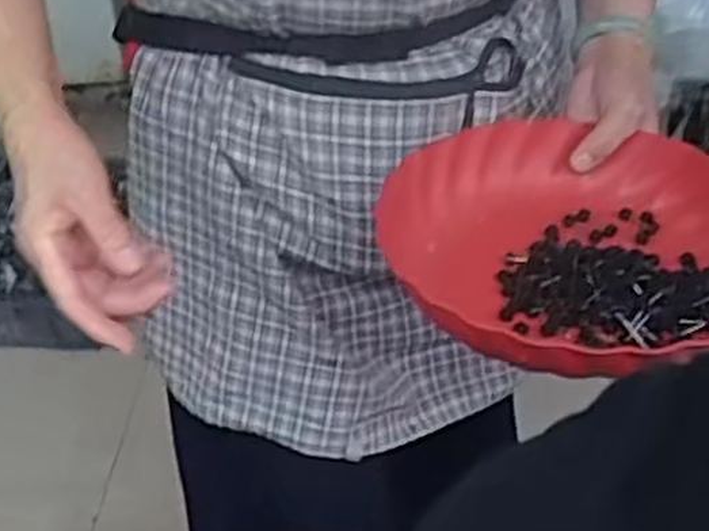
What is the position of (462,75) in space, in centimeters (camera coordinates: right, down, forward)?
(7.9, -13.9, 72.1)

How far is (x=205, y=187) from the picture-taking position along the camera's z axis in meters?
0.748

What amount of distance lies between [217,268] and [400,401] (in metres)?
0.213

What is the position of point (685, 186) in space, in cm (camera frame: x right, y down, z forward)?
(23.2, -5.6, 69.4)

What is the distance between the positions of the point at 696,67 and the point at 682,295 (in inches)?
53.06

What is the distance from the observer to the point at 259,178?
736 millimetres

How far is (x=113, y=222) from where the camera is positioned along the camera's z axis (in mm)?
572

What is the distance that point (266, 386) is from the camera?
0.814 m

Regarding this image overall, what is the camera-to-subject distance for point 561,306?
62.0 centimetres

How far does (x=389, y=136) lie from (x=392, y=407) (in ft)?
0.887

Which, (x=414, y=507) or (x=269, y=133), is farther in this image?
(x=414, y=507)

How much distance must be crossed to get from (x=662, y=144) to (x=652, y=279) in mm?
125

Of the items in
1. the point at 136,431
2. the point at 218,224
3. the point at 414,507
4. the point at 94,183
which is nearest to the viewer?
the point at 94,183

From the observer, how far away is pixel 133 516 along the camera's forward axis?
1.699m

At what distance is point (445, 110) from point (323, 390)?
0.817ft

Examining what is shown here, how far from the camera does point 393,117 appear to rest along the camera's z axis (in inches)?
28.04

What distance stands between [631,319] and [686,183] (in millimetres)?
139

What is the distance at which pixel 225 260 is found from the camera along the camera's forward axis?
0.774 metres

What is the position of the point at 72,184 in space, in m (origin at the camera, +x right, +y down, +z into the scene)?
(-0.162, -0.046, 0.567)

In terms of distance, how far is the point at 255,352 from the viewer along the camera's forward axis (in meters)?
0.804

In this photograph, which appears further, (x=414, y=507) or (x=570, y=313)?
(x=414, y=507)

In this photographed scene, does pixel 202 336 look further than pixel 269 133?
Yes

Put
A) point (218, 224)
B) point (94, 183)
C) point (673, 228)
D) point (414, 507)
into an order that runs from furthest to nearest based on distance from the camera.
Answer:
point (414, 507), point (218, 224), point (673, 228), point (94, 183)
